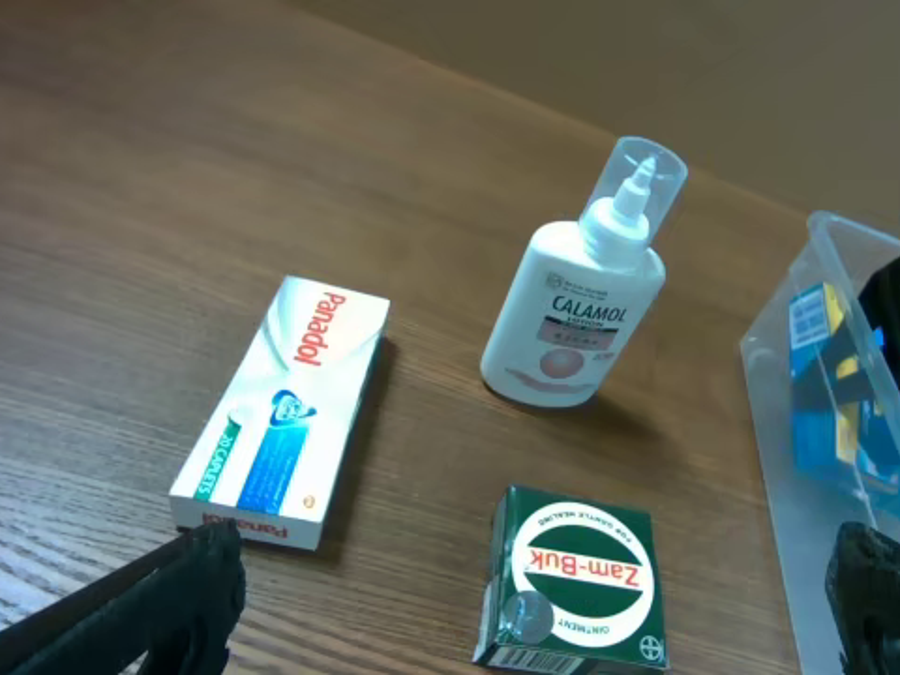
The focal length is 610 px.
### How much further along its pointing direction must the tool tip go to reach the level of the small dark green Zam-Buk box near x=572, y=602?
0.083 meters

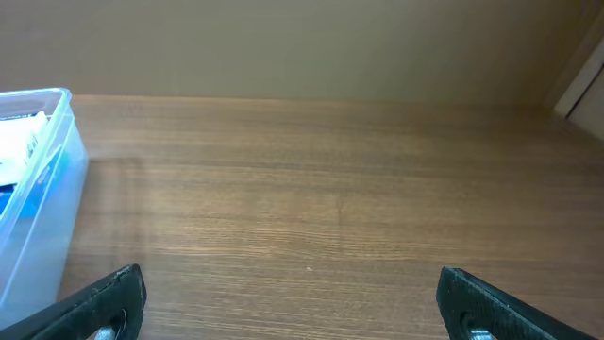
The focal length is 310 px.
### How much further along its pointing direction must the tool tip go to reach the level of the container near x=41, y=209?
0.144 meters

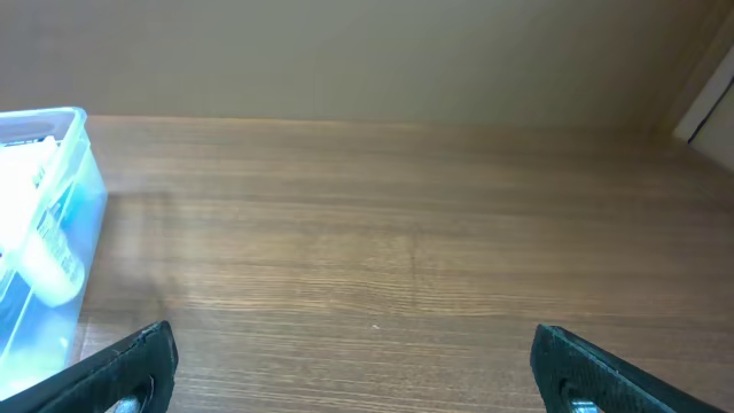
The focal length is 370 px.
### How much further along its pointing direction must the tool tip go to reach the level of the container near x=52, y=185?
0.175 meters

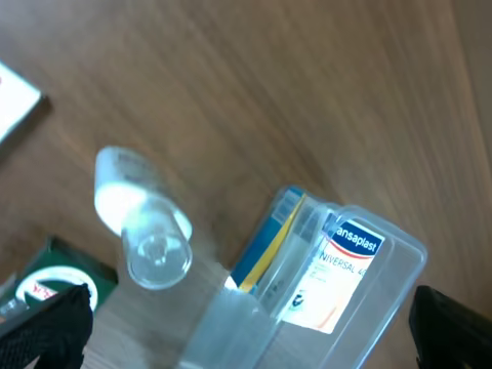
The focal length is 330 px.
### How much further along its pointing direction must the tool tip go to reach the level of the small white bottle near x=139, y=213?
0.079 meters

